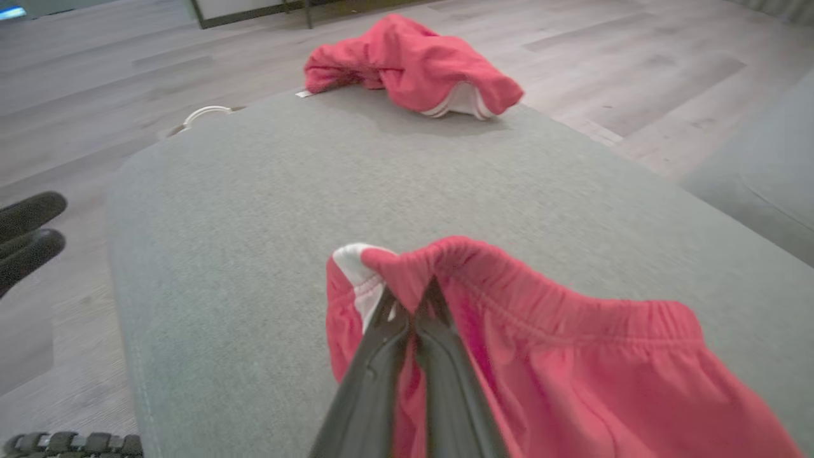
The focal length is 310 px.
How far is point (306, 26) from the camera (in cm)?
165.5
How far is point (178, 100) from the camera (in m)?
1.17
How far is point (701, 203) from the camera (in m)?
0.28
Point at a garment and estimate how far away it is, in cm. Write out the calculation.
Pixel: (439, 78)
Opposite edges: (408, 108), (424, 26)
Size in the image = sqrt((424 - 408)**2 + (108 - 26)**2) = 84 px
Actual size ~ 8.5 cm
Distance = focal length * actual size / size in the image = 310 * 8.5 / 84 = 31.4 cm
